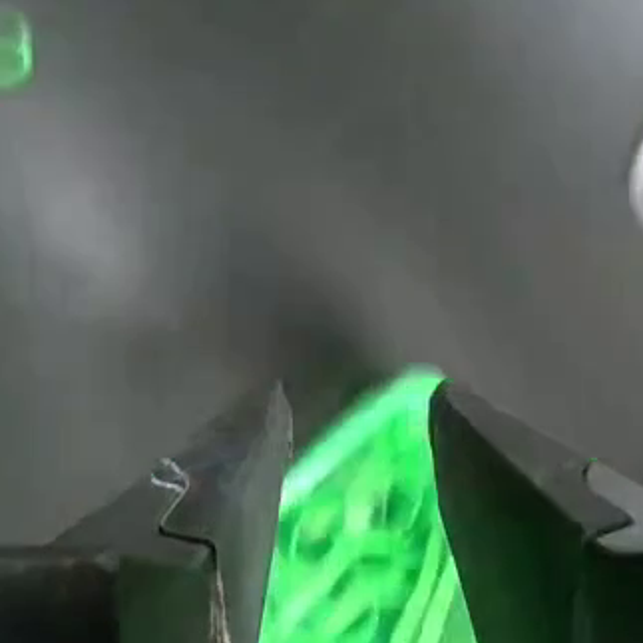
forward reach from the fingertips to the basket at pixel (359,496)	100 mm
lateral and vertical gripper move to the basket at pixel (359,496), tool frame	right by 8 mm, then down by 93 mm
